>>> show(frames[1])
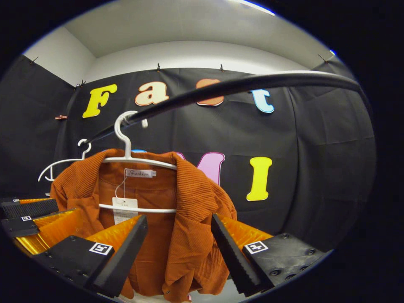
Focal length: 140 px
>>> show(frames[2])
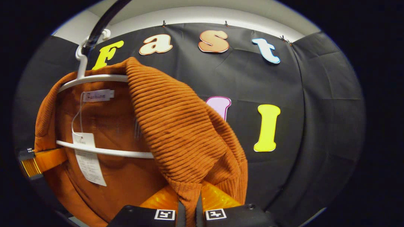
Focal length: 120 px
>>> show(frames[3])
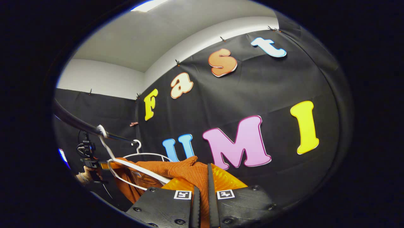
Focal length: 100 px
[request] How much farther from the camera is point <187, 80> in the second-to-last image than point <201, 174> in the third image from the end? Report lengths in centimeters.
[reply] 38.6
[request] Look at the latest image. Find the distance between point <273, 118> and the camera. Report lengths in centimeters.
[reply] 40.3
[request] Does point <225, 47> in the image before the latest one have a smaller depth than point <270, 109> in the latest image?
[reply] no
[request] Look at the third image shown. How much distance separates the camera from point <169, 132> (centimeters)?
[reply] 73.7
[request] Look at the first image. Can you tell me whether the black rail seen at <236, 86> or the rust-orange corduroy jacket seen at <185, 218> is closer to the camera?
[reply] black rail
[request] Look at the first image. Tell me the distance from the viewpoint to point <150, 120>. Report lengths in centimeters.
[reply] 73.2
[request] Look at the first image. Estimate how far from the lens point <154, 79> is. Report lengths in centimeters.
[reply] 79.7
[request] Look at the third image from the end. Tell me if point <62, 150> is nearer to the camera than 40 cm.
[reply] no
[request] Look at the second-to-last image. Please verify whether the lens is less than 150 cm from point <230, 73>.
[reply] yes
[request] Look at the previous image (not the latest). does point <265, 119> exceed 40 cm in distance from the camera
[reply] yes
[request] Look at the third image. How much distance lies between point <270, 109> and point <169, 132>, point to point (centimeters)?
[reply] 69.9
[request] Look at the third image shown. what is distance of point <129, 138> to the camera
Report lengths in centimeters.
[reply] 90.8
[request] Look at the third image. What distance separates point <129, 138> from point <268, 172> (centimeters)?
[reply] 129.1
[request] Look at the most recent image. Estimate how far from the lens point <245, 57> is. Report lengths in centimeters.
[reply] 51.0
